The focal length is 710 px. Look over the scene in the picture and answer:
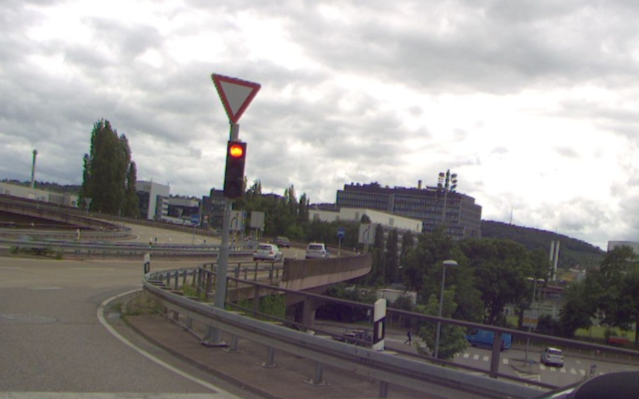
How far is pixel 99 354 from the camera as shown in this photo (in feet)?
34.3

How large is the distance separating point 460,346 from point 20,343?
3105 cm

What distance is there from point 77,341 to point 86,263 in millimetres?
26888

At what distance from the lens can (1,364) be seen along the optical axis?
884cm

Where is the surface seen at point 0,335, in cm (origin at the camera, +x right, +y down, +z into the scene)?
(-464, 197, 1117)

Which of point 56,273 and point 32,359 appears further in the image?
point 56,273

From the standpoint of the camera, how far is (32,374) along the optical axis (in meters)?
8.35

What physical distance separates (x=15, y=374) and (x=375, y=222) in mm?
53046

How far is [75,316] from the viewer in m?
15.3

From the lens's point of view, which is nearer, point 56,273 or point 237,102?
point 237,102

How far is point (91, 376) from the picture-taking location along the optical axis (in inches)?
342

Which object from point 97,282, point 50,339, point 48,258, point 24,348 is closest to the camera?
point 24,348

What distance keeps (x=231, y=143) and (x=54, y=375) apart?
482 centimetres

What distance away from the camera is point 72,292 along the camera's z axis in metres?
21.3

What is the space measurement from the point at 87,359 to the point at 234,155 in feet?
12.6

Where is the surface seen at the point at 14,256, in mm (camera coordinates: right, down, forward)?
(-13509, 2608, 34416)

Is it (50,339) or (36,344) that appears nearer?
(36,344)

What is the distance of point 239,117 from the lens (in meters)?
12.5

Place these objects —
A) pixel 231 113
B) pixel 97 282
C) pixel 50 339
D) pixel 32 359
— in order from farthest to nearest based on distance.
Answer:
pixel 97 282 → pixel 231 113 → pixel 50 339 → pixel 32 359

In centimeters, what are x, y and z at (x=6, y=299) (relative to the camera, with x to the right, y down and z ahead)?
(-697, 224, 1722)

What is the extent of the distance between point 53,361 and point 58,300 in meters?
9.70

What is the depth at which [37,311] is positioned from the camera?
15.6 m

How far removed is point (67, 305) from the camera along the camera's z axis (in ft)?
57.8
